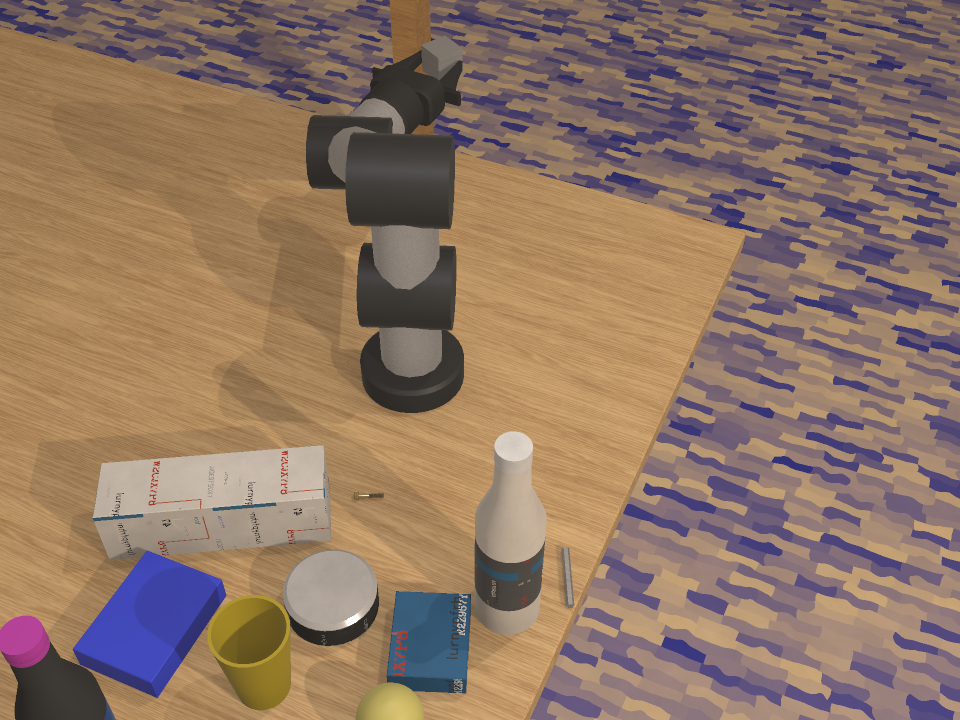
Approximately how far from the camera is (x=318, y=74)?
3.045 m

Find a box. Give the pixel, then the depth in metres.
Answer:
(430, 641), 0.979 metres

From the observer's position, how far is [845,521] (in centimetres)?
202.2

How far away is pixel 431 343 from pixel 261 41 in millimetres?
2257

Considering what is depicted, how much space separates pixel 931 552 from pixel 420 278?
4.265 feet

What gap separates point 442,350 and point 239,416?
22.8 centimetres

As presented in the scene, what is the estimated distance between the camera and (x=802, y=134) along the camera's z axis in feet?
9.384

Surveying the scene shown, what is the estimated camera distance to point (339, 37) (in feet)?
10.433

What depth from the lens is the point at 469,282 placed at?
4.408ft

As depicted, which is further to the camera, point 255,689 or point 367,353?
point 367,353

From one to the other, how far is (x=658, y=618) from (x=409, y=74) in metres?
1.006

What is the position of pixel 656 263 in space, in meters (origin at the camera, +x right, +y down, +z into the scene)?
(0.216, -0.118, 1.369)

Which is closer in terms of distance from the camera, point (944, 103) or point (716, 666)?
point (716, 666)

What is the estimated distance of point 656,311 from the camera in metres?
1.310

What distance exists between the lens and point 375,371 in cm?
119.3

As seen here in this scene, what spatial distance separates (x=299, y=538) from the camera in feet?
3.526

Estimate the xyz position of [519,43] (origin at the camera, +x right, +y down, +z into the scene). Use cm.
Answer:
(11.2, -89.4, 316.2)

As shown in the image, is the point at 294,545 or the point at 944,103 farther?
the point at 944,103

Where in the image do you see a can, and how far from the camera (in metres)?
[331, 597], 1.000 metres
